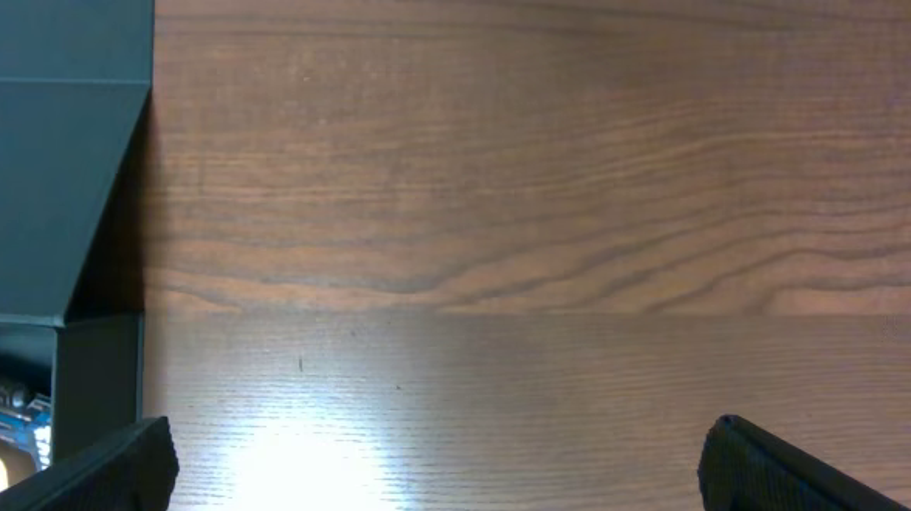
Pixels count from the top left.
Question: If we only count the gripper's forward direction, how far is the lid at (34, 64) from the fingertips? (Unit: cm) Roughly is fine. Say it as you would aloud.
Answer: Thirty-two centimetres

Question: Which direction and how far sideways to align the fingertips with the lid at (34, 64)? (Unit: cm) Roughly is fine. Say it as you would aloud.
Answer: Left: twenty-eight centimetres

Question: How far should the fingers shift up or down, in the wrist frame, to be in line with the lid at (34, 64)? (Unit: cm) Roughly is fine. Say it as you would aloud.
Answer: Up: six centimetres

